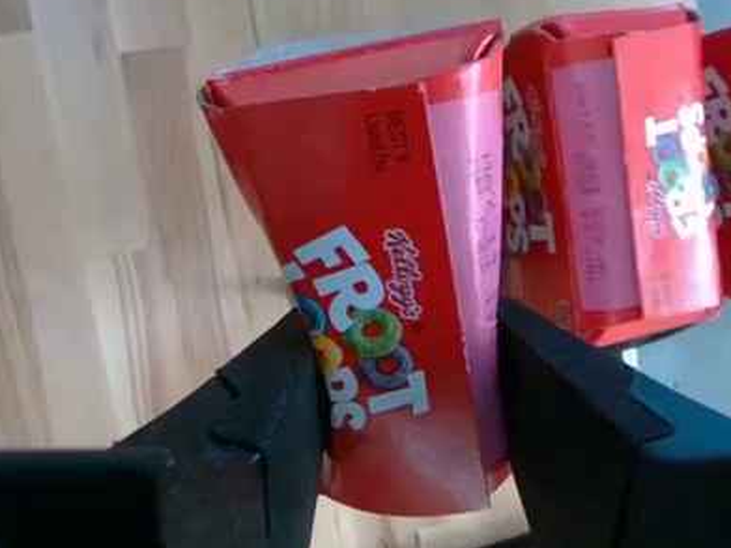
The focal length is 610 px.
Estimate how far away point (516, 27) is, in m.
0.255
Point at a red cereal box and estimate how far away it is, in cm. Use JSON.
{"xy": [359, 141], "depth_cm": 7.7}
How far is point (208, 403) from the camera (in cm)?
6.8
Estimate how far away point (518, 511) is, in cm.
44.4
